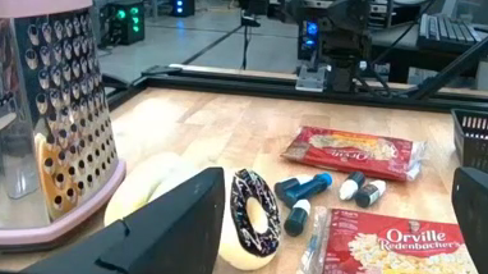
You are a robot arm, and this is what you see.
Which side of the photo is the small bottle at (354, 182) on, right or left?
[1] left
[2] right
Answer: [2] right
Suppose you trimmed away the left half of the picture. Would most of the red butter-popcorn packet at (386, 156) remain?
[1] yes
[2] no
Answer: [1] yes
